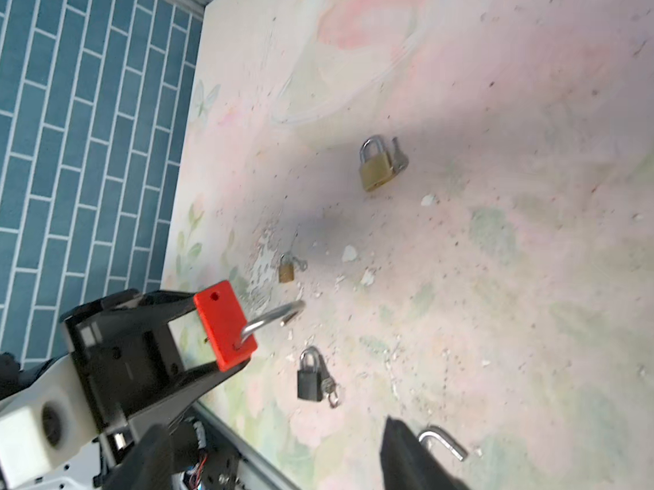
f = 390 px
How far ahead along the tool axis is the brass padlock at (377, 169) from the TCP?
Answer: Approximately 12.5 inches.
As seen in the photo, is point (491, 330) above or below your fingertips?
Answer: Above.
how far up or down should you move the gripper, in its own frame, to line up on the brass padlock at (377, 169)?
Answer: Down by 2.0 inches.
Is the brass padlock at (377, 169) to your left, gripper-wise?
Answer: No.
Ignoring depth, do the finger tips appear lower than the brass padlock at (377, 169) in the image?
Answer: Yes.
